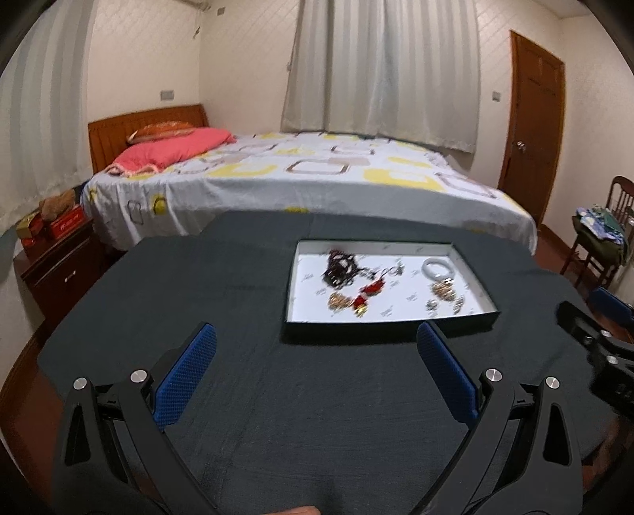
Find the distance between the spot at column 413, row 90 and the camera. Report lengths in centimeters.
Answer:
150.2 cm
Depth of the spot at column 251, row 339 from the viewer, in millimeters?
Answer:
307 mm
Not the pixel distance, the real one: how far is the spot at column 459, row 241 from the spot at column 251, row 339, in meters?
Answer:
0.557 m
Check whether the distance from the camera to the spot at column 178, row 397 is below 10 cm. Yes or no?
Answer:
Yes
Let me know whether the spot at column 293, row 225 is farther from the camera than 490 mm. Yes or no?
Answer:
Yes
